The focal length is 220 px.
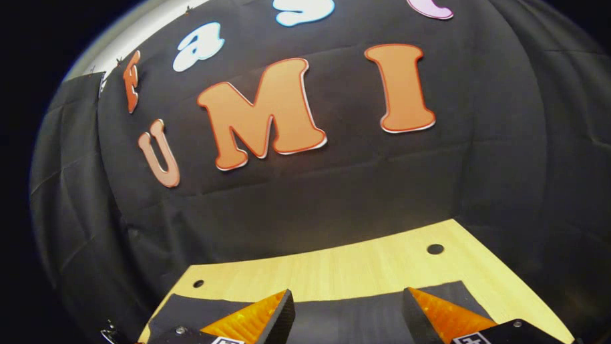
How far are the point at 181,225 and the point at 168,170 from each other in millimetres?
282

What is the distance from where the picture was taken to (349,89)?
518 millimetres

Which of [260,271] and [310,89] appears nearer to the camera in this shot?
[310,89]

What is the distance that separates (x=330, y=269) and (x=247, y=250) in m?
0.347

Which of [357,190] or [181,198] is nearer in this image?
[357,190]

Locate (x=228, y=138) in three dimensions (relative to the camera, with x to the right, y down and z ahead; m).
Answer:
(-0.225, -0.114, 0.588)

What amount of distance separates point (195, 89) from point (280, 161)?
0.403 m

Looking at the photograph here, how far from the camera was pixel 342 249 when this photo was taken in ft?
2.152

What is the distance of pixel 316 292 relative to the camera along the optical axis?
0.475m

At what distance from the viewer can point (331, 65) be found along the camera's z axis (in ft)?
1.661

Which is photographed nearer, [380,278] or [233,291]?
[380,278]

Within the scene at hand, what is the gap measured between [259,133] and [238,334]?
543 millimetres

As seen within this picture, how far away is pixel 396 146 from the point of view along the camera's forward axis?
0.552 metres

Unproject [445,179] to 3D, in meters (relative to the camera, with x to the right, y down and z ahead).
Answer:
(0.439, 0.014, 0.573)

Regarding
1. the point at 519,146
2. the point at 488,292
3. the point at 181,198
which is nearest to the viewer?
the point at 488,292

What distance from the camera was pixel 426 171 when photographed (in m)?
0.570

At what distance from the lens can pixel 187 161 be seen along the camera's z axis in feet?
2.182

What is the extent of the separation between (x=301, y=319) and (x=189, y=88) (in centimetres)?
81.6

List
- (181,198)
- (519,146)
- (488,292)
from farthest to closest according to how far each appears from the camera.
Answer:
1. (181,198)
2. (519,146)
3. (488,292)

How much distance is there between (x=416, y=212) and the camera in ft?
2.017

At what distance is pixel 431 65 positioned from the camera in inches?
18.65

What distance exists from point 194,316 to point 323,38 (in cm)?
98.9

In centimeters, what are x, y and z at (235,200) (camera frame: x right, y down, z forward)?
(-23.3, 9.7, 67.2)
